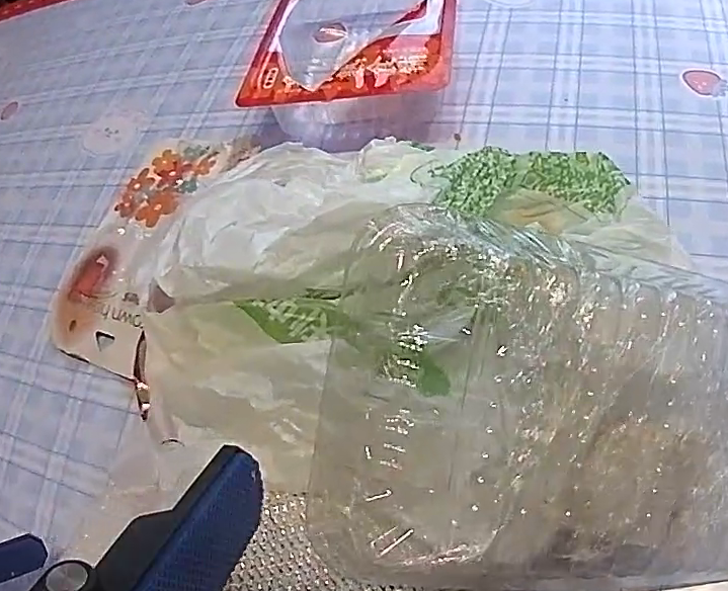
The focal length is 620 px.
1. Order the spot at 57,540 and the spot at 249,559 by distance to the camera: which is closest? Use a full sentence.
Between the spot at 57,540 and the spot at 249,559, the one more in the foreground is the spot at 249,559.
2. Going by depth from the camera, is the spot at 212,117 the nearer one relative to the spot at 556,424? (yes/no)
No.
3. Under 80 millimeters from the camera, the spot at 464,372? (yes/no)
No.
